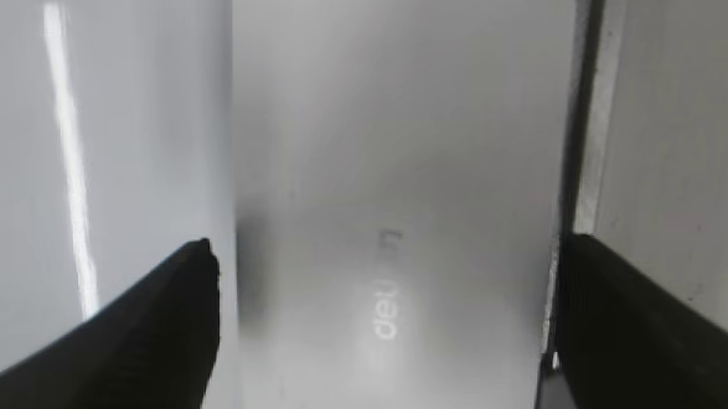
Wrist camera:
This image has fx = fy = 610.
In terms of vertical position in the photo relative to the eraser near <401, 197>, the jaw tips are further down.
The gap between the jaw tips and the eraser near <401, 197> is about 1.6cm.
